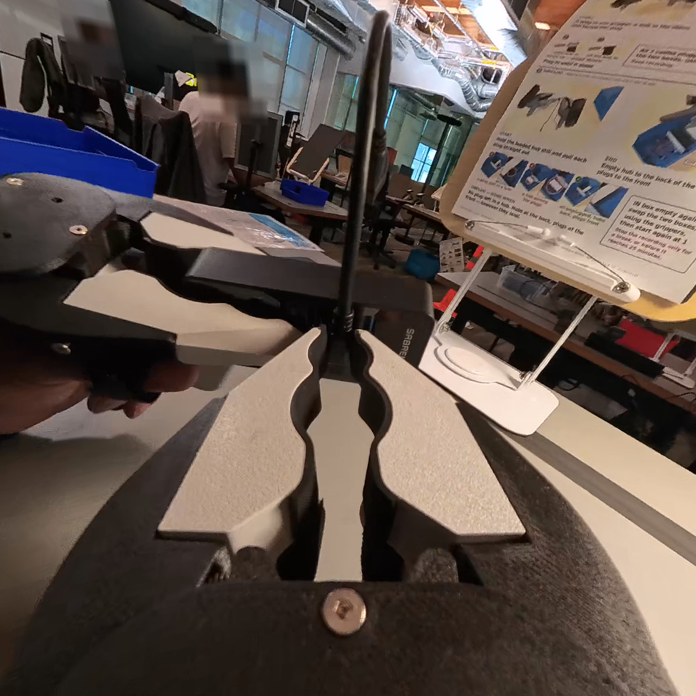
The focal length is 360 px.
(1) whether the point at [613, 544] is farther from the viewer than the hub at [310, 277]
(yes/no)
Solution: Yes.
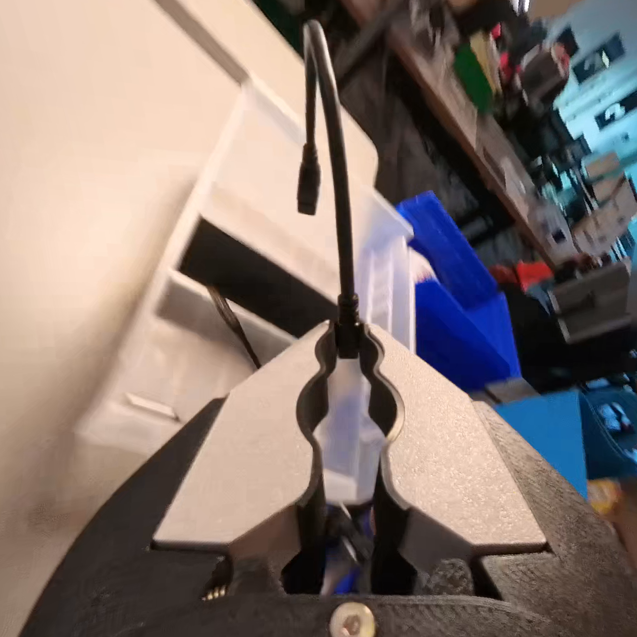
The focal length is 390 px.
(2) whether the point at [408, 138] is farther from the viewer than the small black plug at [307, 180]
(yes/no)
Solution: Yes.
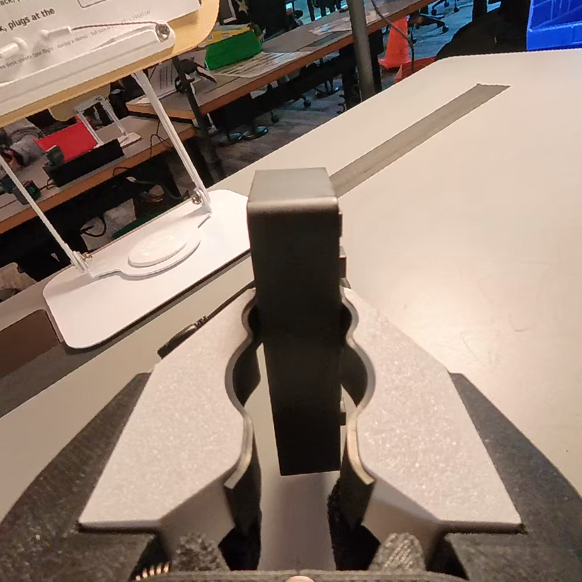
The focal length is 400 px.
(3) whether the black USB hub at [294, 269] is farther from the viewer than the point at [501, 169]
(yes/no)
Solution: No.
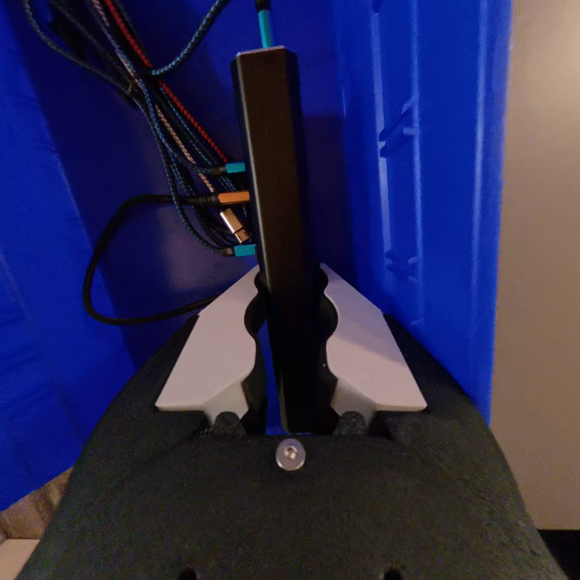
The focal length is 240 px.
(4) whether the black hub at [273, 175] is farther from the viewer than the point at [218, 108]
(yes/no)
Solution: No.
